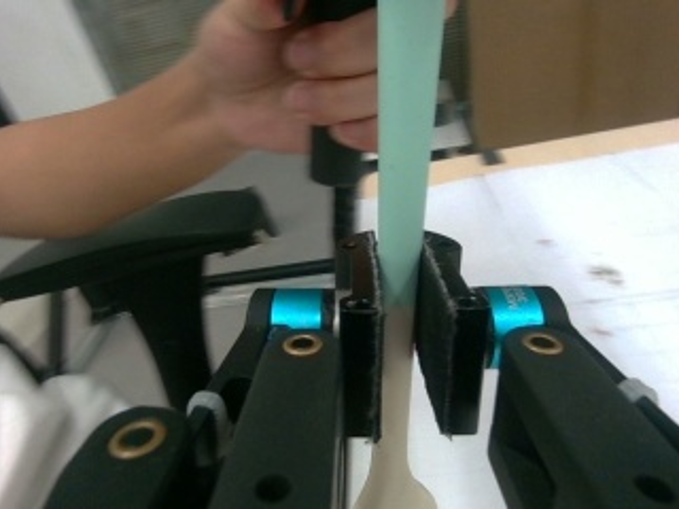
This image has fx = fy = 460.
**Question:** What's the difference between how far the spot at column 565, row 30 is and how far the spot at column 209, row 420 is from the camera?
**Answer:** 150.1 centimetres, approximately.

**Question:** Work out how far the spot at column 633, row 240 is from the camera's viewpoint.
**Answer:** I'd say 32.6 centimetres.

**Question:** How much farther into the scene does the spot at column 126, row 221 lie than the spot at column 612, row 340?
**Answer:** Looks like 15.8 centimetres.

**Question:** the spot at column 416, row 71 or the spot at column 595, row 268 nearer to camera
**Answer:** That would be the spot at column 416, row 71.

